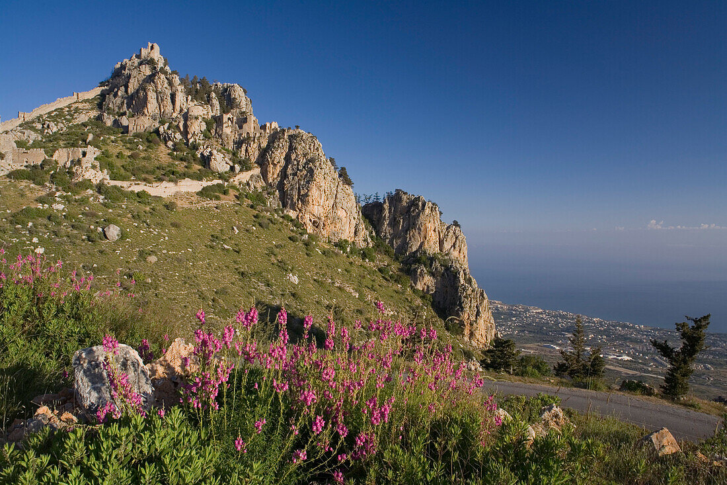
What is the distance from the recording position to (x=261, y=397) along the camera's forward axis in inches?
116

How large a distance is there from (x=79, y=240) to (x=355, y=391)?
25.3 metres

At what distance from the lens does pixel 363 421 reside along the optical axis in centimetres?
300

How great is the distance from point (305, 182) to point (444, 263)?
81.2ft

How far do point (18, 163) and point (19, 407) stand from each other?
123 ft

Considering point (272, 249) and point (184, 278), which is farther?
point (272, 249)

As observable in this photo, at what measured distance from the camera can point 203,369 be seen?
3025 mm

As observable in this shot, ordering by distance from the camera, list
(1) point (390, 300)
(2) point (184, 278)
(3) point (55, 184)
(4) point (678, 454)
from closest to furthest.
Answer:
1. (4) point (678, 454)
2. (2) point (184, 278)
3. (3) point (55, 184)
4. (1) point (390, 300)

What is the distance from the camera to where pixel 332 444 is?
3145mm

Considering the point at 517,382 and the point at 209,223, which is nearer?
the point at 517,382

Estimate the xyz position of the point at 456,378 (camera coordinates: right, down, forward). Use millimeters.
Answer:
(1211, 1776, 4031)

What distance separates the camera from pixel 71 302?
523cm

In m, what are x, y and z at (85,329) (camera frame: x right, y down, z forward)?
(-4.31, 1.34, 4.79)

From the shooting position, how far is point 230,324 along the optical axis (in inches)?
119

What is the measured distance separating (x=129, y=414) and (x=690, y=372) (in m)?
24.6

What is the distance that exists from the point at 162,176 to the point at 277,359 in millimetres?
37895

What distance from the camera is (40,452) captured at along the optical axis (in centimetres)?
209

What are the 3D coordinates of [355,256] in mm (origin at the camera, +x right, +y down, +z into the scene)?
(-1173, 1970, 43875)

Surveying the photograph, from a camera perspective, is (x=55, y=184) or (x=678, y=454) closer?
(x=678, y=454)

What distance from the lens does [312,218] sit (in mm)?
43500

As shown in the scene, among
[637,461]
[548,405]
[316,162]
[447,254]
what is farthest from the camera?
[447,254]

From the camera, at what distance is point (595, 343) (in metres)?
74.8

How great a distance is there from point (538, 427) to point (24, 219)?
28.9m
